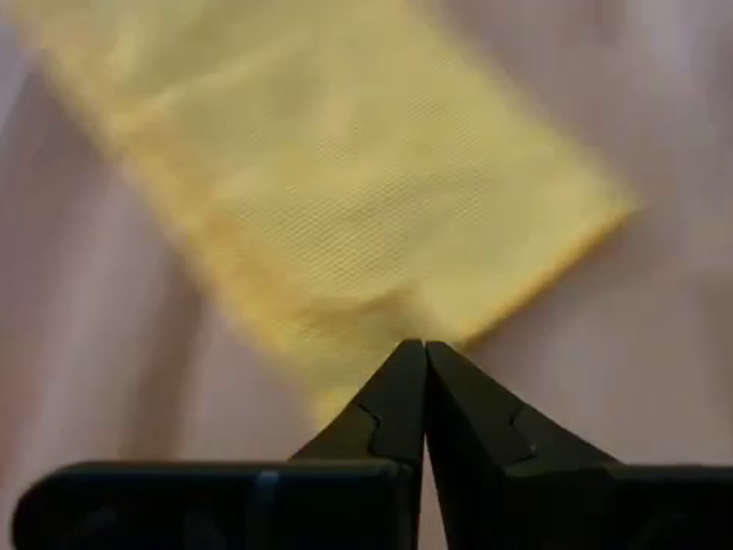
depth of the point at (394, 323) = 17.1 cm
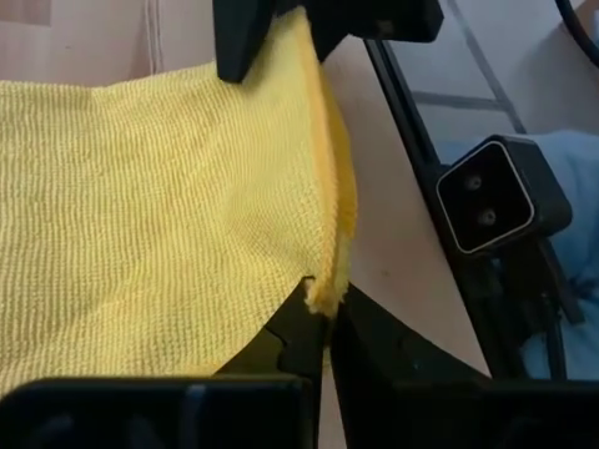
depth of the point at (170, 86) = 18.4 cm
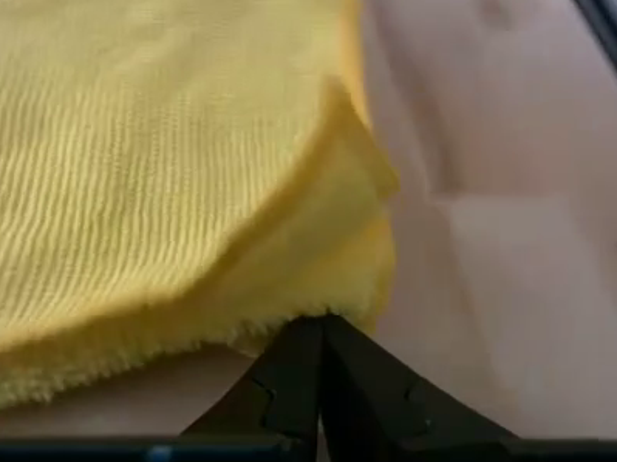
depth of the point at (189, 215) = 11.0 cm
